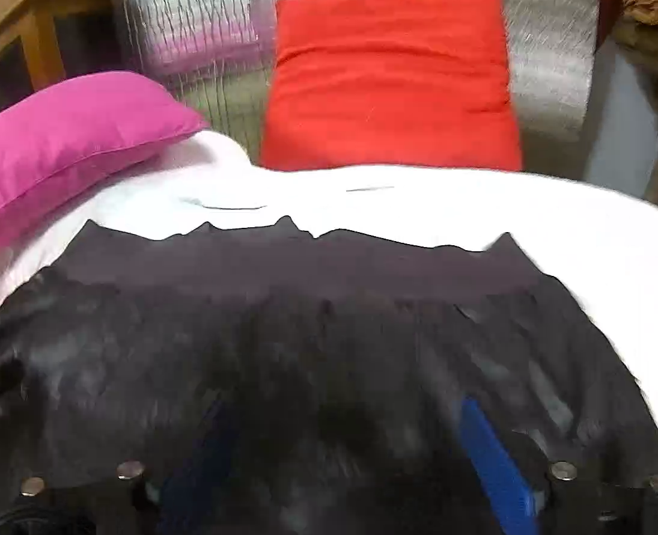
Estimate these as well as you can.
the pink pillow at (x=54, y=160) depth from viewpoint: 29.0 cm
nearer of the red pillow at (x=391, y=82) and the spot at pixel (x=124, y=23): The red pillow at (x=391, y=82)
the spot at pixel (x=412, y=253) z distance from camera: 26.8 cm
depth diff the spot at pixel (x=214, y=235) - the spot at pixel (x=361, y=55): -18.4 cm
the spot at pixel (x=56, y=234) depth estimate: 35.0 cm
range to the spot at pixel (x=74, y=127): 29.9 cm
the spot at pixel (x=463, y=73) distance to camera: 46.6 cm
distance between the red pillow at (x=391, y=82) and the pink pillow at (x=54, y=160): 44.3 cm
